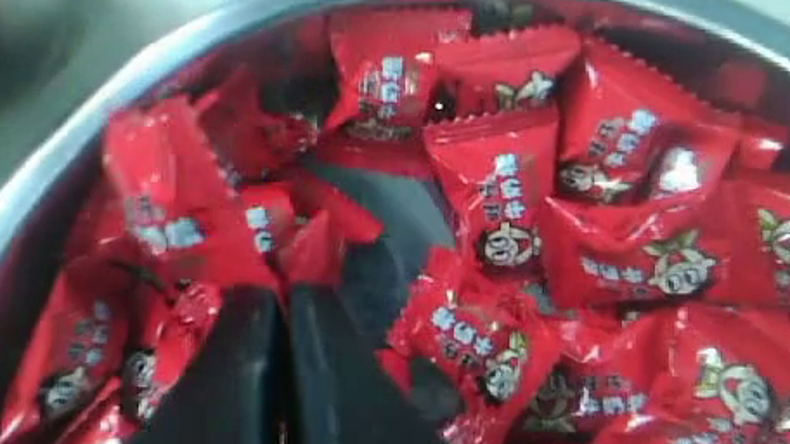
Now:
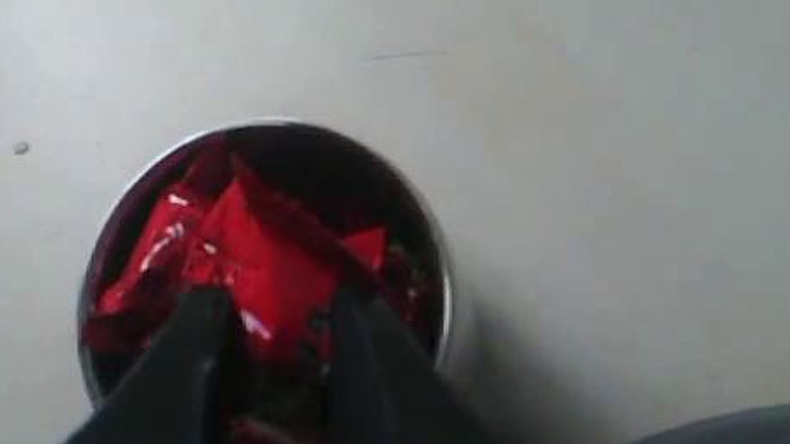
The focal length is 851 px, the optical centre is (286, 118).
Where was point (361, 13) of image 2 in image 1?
out of view
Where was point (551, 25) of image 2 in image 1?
out of view
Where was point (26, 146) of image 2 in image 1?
out of view
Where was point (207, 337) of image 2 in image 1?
on the gripper
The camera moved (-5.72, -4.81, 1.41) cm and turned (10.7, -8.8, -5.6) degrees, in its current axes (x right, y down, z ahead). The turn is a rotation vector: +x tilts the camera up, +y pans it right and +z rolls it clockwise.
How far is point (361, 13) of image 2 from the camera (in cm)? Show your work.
Match in image 1: out of view, so can't triangulate
Estimated depth ≈ 24.9 cm
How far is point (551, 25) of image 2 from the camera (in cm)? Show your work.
Match in image 1: out of view, so can't triangulate
Estimated depth ≈ 23.6 cm
